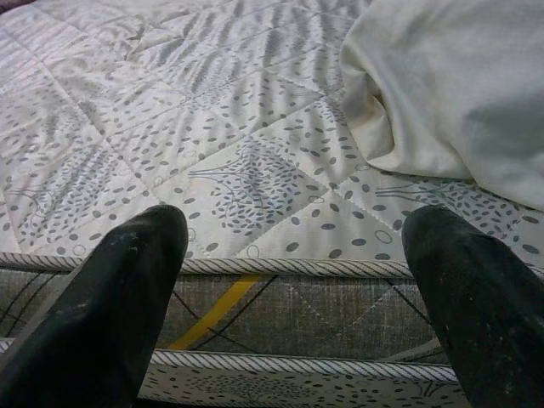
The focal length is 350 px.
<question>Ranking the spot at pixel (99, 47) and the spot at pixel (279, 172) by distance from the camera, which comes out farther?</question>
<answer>the spot at pixel (99, 47)</answer>
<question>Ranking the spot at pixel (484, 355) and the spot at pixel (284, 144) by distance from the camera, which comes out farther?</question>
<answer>the spot at pixel (284, 144)</answer>
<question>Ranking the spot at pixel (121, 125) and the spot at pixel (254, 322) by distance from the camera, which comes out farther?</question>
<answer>the spot at pixel (121, 125)</answer>
